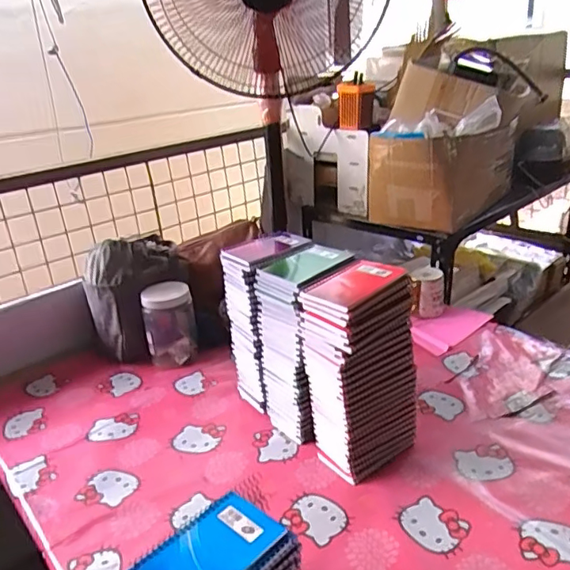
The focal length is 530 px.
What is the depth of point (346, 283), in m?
0.713
